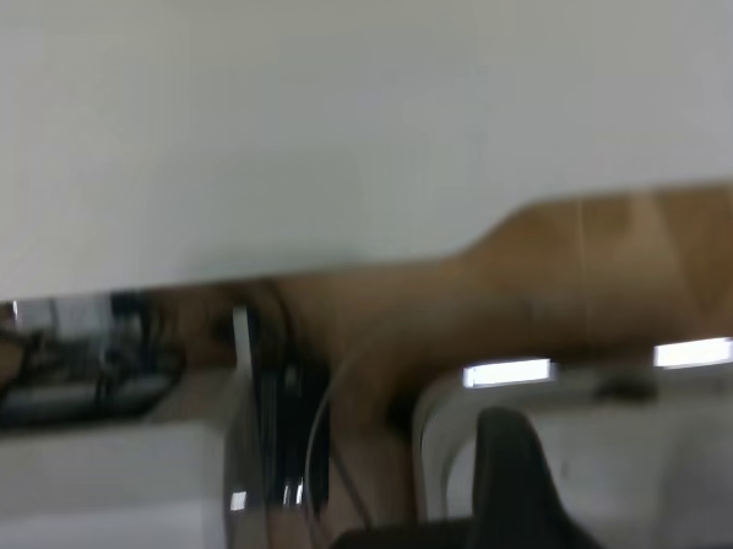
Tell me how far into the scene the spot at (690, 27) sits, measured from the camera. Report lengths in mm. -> 417
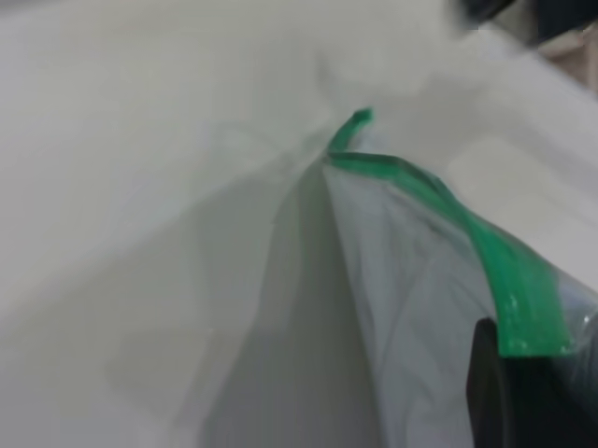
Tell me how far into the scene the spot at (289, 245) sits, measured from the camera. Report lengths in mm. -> 293
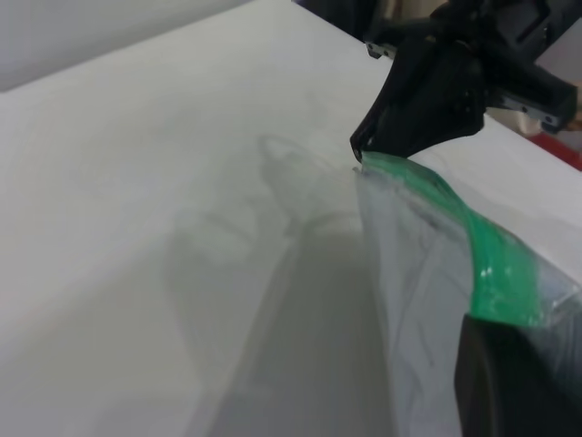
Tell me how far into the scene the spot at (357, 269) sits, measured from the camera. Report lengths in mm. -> 382
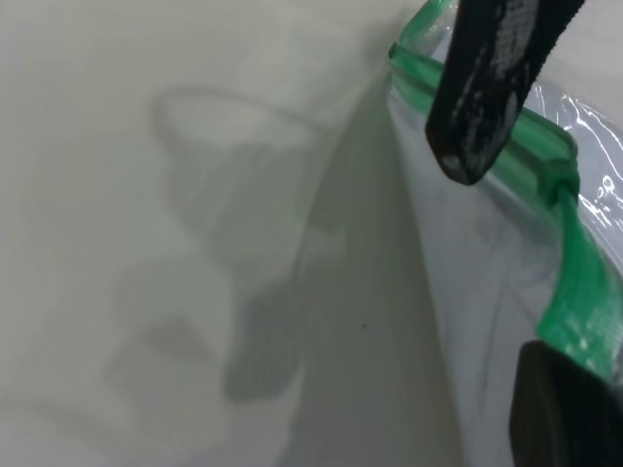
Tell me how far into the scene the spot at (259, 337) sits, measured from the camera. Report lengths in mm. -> 229
